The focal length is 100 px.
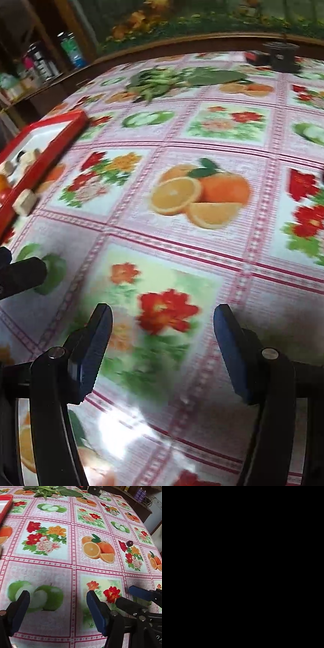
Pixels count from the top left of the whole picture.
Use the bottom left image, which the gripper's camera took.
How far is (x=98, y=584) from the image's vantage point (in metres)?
0.19

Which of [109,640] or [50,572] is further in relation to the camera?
[50,572]

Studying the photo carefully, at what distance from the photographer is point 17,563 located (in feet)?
0.50

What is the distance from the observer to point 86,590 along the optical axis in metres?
0.18

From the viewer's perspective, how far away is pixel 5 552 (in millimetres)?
152

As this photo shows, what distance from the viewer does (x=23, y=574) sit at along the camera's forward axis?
14.8 centimetres

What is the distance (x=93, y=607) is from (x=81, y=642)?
8.1 cm

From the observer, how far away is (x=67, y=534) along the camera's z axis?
22.5 cm

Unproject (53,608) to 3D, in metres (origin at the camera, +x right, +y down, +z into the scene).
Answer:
(-0.038, 0.062, 0.142)

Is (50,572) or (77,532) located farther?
(77,532)

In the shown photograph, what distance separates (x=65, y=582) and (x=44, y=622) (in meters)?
0.07

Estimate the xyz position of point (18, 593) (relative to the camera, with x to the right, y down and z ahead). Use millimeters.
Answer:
(-91, 41, 131)

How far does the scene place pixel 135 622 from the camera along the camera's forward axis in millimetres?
75

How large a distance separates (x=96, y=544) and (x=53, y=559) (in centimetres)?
11.3

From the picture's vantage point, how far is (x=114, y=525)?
0.33 metres

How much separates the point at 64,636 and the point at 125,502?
0.70 m

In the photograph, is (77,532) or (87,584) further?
(77,532)
